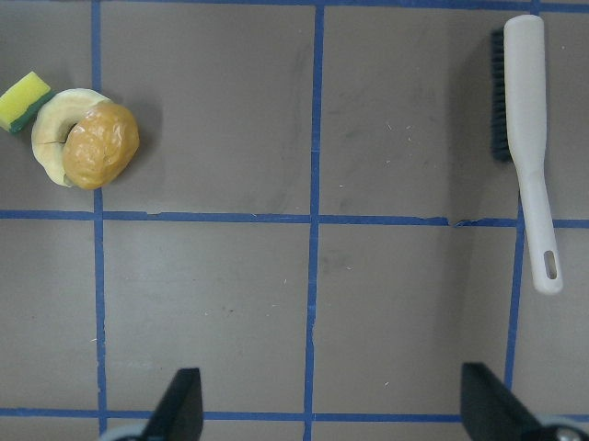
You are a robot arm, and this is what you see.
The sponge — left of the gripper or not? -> Yes
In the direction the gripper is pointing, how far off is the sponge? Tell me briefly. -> The sponge: 283 mm.
